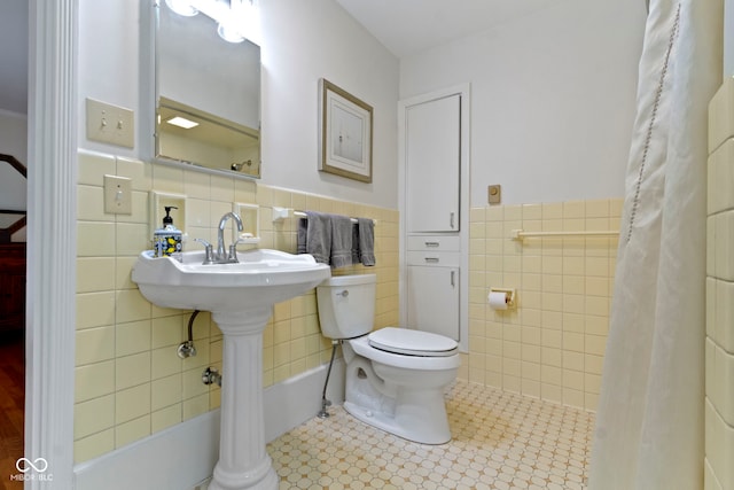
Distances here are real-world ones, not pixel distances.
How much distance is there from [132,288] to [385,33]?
6.70 ft

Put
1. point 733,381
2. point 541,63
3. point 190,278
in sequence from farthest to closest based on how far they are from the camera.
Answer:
point 541,63 → point 190,278 → point 733,381

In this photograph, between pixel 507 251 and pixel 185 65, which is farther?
pixel 507 251

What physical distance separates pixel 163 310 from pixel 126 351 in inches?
6.2

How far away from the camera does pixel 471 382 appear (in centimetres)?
215

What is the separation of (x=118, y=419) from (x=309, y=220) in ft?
3.28

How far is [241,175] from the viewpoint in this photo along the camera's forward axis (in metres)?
1.40

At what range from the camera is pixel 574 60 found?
1.86 metres

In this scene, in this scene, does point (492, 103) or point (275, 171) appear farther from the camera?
point (492, 103)

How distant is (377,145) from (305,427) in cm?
170

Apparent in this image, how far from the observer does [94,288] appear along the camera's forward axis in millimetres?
1010

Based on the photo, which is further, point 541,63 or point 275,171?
point 541,63

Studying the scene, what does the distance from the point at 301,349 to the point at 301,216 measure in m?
0.65

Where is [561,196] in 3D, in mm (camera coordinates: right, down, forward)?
(1073, -266, 1887)

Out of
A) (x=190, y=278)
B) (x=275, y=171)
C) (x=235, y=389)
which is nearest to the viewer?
(x=190, y=278)

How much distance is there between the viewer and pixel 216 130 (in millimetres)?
1345

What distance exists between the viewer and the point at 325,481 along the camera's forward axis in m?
1.26

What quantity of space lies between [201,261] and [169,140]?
0.43 m

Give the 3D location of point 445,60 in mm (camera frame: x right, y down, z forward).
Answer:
(522, -1228, 2273)

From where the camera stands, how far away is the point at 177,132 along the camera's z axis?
3.98 ft

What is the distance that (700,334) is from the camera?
0.40 metres

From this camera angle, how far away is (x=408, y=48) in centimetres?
234

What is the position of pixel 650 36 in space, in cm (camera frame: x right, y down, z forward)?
(45, -33, 54)
